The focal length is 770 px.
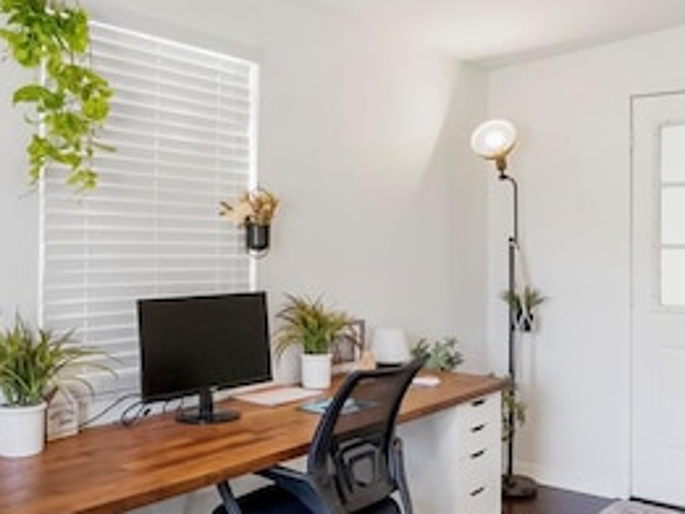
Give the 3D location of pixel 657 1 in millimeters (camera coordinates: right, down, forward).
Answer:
(1437, -1164, 3590)

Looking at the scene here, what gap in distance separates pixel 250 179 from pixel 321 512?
4.90ft

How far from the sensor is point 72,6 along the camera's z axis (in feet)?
8.20

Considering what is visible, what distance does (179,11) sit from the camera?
2.86m

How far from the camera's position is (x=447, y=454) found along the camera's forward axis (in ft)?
10.3

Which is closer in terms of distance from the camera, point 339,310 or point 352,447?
point 352,447

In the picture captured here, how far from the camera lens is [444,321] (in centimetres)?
426

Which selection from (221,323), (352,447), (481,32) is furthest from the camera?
(481,32)

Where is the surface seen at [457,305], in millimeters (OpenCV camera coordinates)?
(654, 282, 4388)

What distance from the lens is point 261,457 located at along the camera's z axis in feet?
7.04

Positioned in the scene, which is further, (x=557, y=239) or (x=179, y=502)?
(x=557, y=239)

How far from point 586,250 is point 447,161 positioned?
36.0 inches

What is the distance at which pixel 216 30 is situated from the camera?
301 cm

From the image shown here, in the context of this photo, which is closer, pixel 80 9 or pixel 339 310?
pixel 80 9

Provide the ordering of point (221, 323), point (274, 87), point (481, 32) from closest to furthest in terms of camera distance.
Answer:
point (221, 323) < point (274, 87) < point (481, 32)

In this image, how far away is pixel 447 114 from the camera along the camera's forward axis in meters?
4.37

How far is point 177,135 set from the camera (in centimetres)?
287

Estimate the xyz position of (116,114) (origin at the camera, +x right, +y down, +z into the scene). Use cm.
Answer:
(-78, -49, 267)

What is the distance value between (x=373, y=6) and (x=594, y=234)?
177cm

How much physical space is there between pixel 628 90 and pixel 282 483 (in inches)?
119

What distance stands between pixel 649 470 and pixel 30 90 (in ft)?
11.5

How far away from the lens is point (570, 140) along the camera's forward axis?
14.3 feet

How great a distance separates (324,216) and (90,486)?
1866 mm
